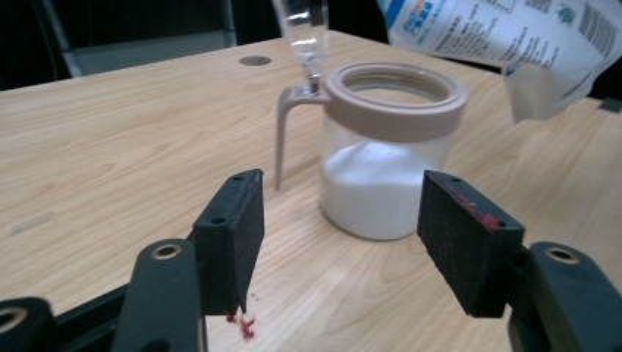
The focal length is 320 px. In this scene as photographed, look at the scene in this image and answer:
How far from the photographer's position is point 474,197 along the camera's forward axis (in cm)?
8.1

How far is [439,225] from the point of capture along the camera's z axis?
89 millimetres

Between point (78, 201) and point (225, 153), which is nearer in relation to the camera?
point (78, 201)

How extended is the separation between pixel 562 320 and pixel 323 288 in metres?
0.139

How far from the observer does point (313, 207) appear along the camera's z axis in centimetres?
23.2

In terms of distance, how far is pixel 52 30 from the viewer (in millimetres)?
1269

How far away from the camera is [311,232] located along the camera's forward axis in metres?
0.212

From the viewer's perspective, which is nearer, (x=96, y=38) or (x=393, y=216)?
(x=393, y=216)

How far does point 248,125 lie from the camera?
327 mm

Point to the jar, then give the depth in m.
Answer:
[382,147], 0.167 m

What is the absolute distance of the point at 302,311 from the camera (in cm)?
16.7

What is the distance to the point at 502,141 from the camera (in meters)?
0.318

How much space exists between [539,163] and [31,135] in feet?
1.544

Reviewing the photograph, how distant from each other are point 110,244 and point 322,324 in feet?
0.460

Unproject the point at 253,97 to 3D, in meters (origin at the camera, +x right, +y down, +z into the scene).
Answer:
(-0.070, -0.095, 0.383)

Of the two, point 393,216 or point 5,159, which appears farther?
point 5,159

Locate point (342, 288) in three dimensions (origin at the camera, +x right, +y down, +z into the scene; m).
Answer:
(0.017, 0.063, 0.179)

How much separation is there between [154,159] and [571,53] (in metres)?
0.310
